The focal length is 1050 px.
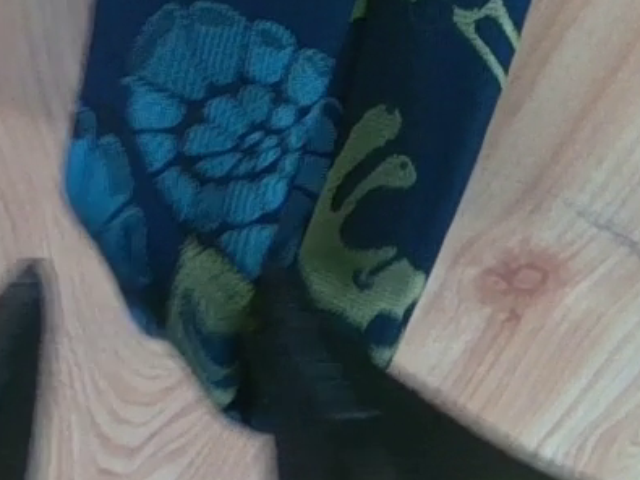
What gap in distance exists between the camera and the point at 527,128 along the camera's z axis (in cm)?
16.0

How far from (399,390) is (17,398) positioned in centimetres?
4.2

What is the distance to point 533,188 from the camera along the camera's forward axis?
0.168 meters

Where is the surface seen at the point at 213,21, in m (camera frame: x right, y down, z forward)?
(-0.012, -0.024, 0.113)

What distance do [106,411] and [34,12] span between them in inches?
3.83

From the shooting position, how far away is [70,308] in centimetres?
20.2

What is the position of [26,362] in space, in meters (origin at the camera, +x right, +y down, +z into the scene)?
(-0.034, 0.014, 0.119)

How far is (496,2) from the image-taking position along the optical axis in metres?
0.122

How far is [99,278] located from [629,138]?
0.314 ft

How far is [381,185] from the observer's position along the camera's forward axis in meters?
0.131

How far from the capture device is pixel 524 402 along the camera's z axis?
20.2 cm

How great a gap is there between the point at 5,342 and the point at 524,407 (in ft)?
0.391

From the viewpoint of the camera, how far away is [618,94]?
154 mm

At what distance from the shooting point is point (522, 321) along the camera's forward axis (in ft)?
0.616

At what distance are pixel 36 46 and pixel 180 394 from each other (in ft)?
0.276

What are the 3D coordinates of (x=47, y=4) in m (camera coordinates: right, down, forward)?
(-0.042, -0.036, 0.156)

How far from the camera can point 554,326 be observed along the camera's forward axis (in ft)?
0.614
